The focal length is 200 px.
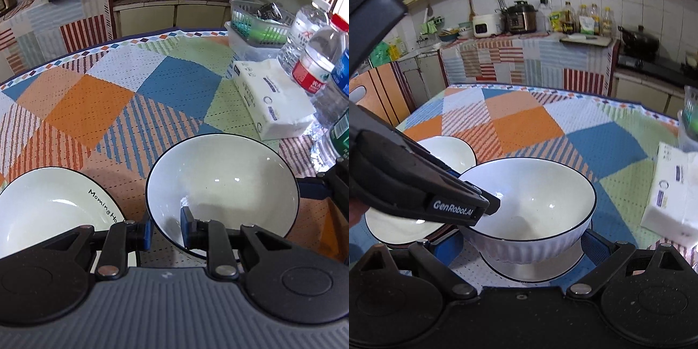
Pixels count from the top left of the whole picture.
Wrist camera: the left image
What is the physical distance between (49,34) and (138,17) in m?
0.502

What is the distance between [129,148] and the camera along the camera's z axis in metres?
0.270

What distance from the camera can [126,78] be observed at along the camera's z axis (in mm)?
322

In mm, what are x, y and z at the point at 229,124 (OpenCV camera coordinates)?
(84, -76, 293)

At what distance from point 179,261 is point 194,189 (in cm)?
9.9

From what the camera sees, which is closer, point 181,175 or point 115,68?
point 181,175

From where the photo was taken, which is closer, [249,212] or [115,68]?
[249,212]

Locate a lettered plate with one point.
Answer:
(39, 215)

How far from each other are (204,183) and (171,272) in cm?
11.9

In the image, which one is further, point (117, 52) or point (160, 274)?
point (117, 52)

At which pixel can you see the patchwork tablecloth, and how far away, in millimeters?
(88,107), 295 millimeters

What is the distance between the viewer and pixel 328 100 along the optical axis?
0.222 m

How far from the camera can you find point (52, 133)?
273 mm

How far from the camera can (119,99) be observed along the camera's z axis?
11.94 inches

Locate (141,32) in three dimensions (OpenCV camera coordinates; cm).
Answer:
(-18.1, -82.3, 94.1)

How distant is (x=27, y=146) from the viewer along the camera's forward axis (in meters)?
0.262

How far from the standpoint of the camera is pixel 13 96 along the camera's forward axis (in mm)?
303

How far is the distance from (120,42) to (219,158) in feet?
1.234

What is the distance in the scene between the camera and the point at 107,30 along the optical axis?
2.806 ft
